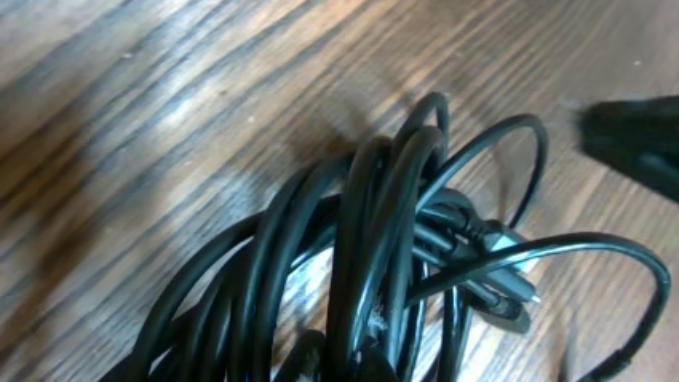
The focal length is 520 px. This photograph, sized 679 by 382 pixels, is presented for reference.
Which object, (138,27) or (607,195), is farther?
(607,195)

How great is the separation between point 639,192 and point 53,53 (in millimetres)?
230

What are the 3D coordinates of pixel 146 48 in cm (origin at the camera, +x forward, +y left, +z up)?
(11.1, 4.2, 3.1)

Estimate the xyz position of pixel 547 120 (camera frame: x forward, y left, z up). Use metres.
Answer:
(0.184, -0.074, 0.025)

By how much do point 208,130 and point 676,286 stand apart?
0.260 metres

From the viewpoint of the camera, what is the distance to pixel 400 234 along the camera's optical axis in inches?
3.73

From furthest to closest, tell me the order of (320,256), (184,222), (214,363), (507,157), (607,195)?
(607,195) → (507,157) → (320,256) → (184,222) → (214,363)

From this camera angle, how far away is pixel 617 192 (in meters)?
0.218

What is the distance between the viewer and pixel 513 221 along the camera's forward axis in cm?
18.6

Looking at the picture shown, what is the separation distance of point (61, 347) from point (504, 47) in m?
0.149

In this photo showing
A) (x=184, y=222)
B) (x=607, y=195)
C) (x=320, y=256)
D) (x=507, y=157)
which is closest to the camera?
(x=184, y=222)

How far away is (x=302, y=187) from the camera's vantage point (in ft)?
0.345

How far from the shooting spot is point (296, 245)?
100mm

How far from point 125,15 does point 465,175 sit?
11.1cm

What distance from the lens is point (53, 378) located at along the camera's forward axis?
0.118 m

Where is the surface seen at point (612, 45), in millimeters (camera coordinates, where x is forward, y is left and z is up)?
(193, -104, 55)

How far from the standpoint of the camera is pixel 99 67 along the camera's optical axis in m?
0.108

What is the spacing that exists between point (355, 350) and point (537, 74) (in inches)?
5.14

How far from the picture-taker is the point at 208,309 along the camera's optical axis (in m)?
0.101

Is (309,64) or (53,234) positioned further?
(309,64)

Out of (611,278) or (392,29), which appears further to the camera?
(611,278)

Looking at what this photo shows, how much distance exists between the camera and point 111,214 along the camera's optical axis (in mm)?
116

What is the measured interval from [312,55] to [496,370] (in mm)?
144
